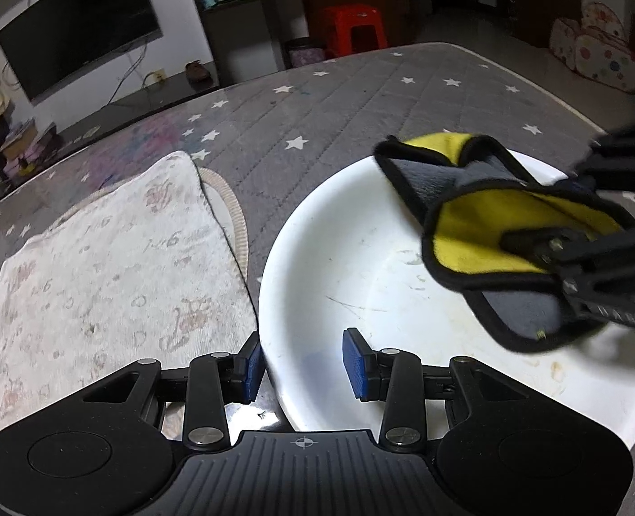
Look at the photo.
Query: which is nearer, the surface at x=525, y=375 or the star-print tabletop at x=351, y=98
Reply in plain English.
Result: That would be the surface at x=525, y=375.
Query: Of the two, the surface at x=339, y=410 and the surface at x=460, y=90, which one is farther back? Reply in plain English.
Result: The farther one is the surface at x=460, y=90.
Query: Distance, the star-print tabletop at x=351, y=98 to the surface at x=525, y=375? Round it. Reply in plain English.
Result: Approximately 0.34 meters.
